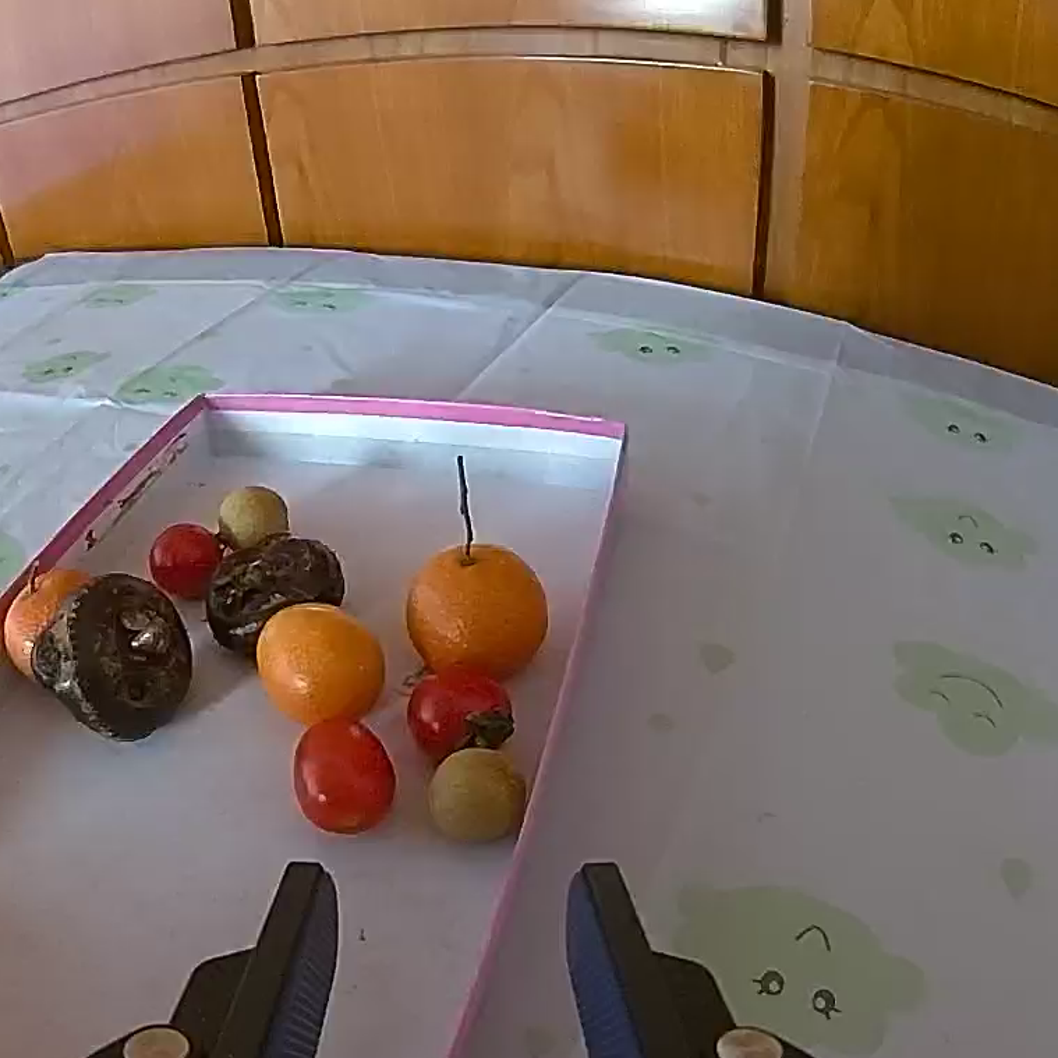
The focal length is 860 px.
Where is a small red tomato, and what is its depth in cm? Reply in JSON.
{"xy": [340, 770], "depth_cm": 21.2}
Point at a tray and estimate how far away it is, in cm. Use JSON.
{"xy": [53, 902], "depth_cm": 21.1}
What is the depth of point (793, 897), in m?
0.204
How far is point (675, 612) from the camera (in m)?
0.281
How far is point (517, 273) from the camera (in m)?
0.504
